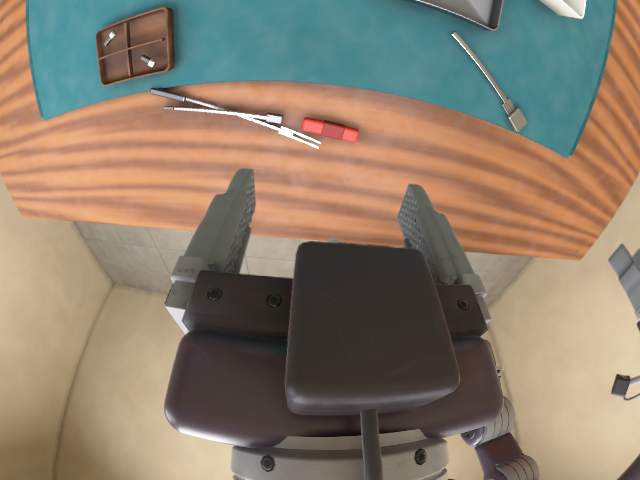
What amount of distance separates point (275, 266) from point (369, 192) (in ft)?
4.491

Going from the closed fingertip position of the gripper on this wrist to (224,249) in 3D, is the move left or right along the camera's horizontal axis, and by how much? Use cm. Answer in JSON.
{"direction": "left", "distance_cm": 4.5}

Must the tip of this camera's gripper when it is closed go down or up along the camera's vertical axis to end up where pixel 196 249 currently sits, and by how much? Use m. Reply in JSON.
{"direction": "down", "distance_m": 0.033}

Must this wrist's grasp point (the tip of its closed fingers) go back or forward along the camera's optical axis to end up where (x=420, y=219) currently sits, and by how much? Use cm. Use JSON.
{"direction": "back", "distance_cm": 3.1}

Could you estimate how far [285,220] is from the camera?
430 millimetres

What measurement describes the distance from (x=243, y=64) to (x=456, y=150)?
12.58 inches

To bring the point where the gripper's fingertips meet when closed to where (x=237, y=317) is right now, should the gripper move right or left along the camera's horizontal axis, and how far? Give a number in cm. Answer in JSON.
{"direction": "left", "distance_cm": 2.9}

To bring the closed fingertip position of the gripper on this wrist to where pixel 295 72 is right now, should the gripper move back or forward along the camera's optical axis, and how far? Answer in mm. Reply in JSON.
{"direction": "forward", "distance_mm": 101}

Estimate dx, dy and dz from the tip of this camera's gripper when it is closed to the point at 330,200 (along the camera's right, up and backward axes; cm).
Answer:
(1.0, 3.4, -24.4)

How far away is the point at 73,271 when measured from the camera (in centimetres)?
140.2

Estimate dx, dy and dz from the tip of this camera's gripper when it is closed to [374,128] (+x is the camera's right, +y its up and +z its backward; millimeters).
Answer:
(67, 121, -157)

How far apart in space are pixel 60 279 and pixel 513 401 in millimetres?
3986

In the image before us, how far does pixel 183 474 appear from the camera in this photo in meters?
0.988

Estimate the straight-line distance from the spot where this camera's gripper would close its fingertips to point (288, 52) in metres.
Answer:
0.213

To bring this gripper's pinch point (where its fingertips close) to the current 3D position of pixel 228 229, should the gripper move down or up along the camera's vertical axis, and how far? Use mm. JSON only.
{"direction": "down", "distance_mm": 25}

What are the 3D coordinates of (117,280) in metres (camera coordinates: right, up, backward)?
(-2.020, -0.404, -1.926)

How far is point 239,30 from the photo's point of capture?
0.214 meters

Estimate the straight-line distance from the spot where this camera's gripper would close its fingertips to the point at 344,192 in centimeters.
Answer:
23.9

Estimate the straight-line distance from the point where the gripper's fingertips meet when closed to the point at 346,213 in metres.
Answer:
0.265

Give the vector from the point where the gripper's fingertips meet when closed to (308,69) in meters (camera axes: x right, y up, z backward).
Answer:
(-0.020, 0.174, -0.098)
